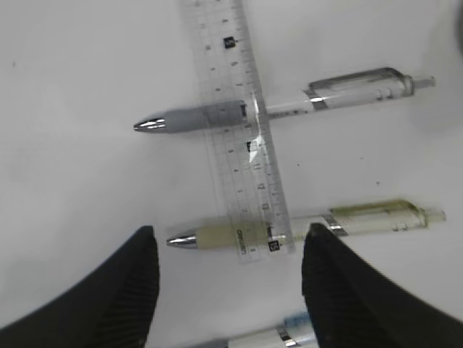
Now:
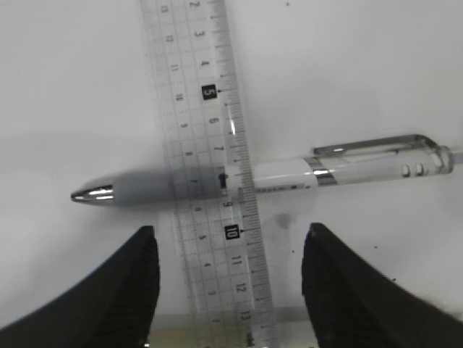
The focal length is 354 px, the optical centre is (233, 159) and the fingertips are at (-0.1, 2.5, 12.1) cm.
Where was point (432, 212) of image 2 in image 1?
[402, 129]
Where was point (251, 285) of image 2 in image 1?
[268, 184]
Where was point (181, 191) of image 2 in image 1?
[213, 118]
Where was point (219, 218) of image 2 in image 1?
[242, 136]
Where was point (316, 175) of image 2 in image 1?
[312, 102]
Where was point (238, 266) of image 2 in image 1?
[258, 171]
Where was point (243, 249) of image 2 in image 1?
[261, 158]
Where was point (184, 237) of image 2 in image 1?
[217, 152]
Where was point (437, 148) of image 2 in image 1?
[402, 77]
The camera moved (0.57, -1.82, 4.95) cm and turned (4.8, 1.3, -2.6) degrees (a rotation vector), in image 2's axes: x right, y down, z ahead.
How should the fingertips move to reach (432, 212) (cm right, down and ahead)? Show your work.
Match in image 1: (402, 129)
Lens distortion: small
With the camera's turn undone = (402, 129) rotated by (-4.8, -1.3, 2.6) degrees = (392, 166)
Disparity in y = 166 - 212 = -46 px
Pixels from centre = 166 - 159 = 7 px
Depth = (focal length * move down - pixels from centre * move ahead) / disparity = (354 * (-1.82) - 7 * 4.95) / (-46) = (-644.28 - 34.65) / (-46) = -678.93 / (-46) = 14.8 cm
Right of the camera = (x - centre x) * depth / focal length = (432 - 233) * 14.8 / 354 = 8.3 cm
Down from the camera = (y - centre y) * depth / focal length = (212 - 159) * 14.8 / 354 = 2.2 cm
From the fingertips = (right, down, depth) - fingertips = (8.3, 2.2, 14.8) - (-0.1, 2.5, 12.1) = (8.4, -0.3, 2.7) cm
Would the fingertips close on that exact spot? no
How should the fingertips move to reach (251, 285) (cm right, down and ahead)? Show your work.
Match in image 1: (268, 184)
Lens distortion: small
With the camera's turn undone = (268, 184) rotated by (-4.8, -1.3, 2.6) degrees = (258, 215)
Disparity in y = 215 - 285 = -70 px
Pixels from centre = 215 - 159 = 56 px
Depth = (focal length * move down - pixels from centre * move ahead) / disparity = (354 * (-1.82) - 56 * 4.95) / (-70) = (-644.28 - 277.2) / (-70) = -921.48 / (-70) = 13.2 cm
Right of the camera = (x - centre x) * depth / focal length = (251 - 233) * 13.2 / 354 = 0.7 cm
Down from the camera = (y - centre y) * depth / focal length = (285 - 159) * 13.2 / 354 = 4.7 cm
From the fingertips = (right, down, depth) - fingertips = (0.7, 4.7, 13.2) - (-0.1, 2.5, 12.1) = (0.8, 2.2, 1.1) cm
Would the fingertips close on that exact spot? no
